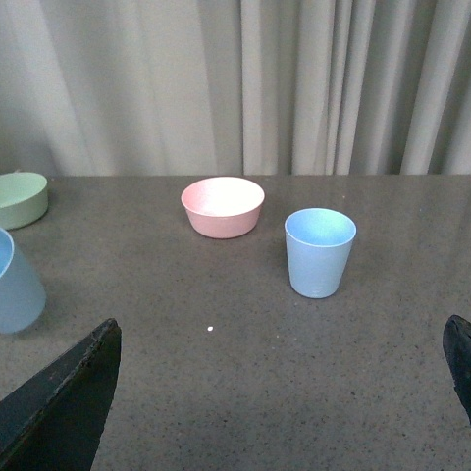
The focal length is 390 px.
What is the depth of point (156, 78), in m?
0.660
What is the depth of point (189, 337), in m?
0.408
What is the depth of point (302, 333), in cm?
41.2
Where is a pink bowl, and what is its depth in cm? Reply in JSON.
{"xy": [223, 205], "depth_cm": 63.8}
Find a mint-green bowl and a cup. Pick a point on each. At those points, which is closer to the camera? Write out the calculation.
Mint-green bowl: pixel (18, 210), depth ≈ 58.6 cm
Cup: pixel (319, 233), depth ≈ 47.3 cm
Comparison: 47.3 < 58.6
Closer to the camera: cup
